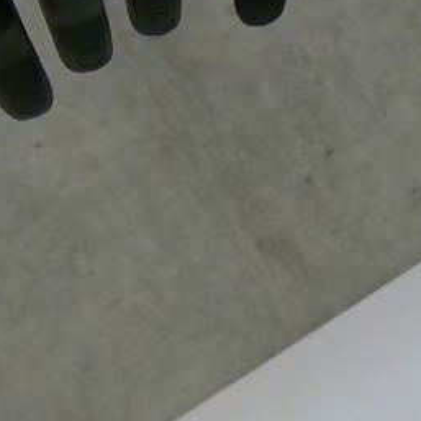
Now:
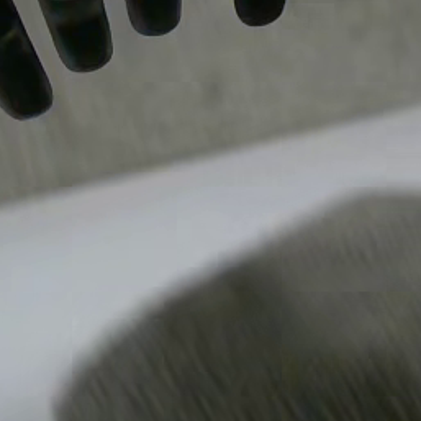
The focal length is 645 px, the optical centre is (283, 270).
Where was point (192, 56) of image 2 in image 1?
[391, 175]
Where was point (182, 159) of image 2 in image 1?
[408, 266]
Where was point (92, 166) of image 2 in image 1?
[336, 297]
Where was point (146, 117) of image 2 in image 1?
[368, 240]
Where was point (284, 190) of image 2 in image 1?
out of view
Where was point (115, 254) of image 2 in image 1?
[401, 375]
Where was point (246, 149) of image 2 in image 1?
out of view
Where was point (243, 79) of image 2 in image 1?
out of view
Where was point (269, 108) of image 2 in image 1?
out of view
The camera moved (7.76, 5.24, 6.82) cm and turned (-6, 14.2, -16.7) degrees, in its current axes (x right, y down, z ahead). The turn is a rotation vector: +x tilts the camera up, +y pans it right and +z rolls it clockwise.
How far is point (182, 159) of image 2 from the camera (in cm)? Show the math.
Same point in image 1: (408, 266)
Lens distortion: small
With the camera's turn undone = (408, 266) rotated by (6, -14.2, 16.7) degrees = (255, 212)
Parallax in x = 255 − 182 = 73 px
Pixels from centre = 255 − 283 = -28 px
Depth = (focal length × move right − pixels from centre × move ahead) ÷ parallax = (645 × 7.76 − (-28) × 6.82) ÷ 73 = (5005.2 − (-190.96)) ÷ 73 = 5196.16 ÷ 73 = 71.2 cm
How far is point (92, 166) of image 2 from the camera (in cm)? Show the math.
Same point in image 1: (336, 297)
Lens distortion: small
With the camera's turn undone = (336, 297) rotated by (6, -14.2, 16.7) degrees = (177, 221)
Parallax in x = 177 − 92 = 85 px
Pixels from centre = 177 − 283 = -106 px
Depth = (focal length × move right − pixels from centre × move ahead) ÷ parallax = (645 × 7.76 − (-106) × 6.82) ÷ 85 = (5005.2 − (-722.92)) ÷ 85 = 5728.12 ÷ 85 = 67.4 cm
